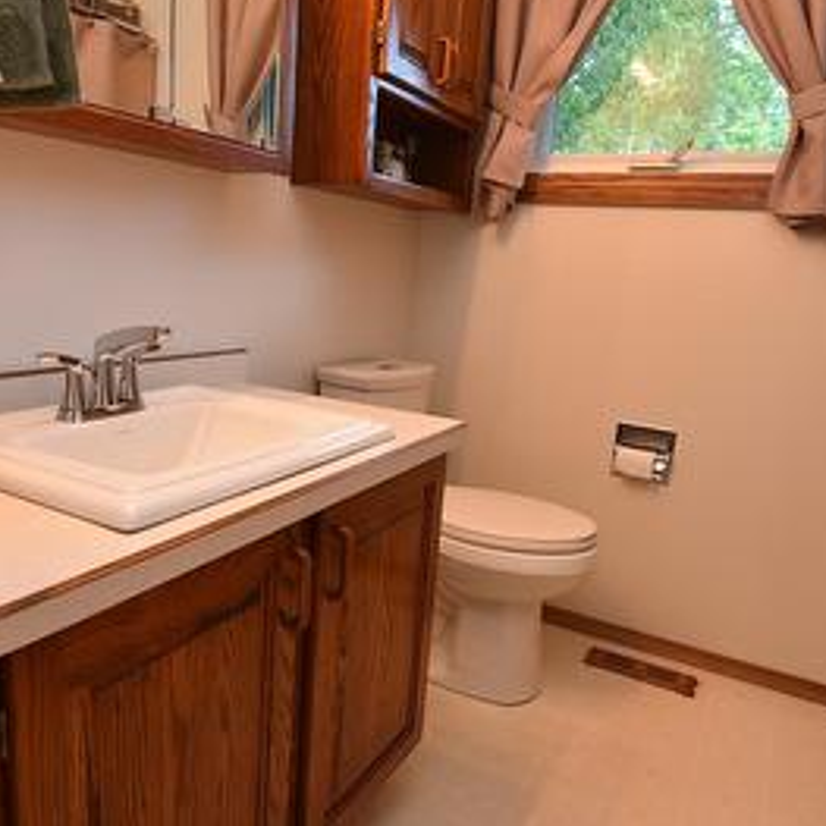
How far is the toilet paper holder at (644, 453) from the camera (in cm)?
208.4
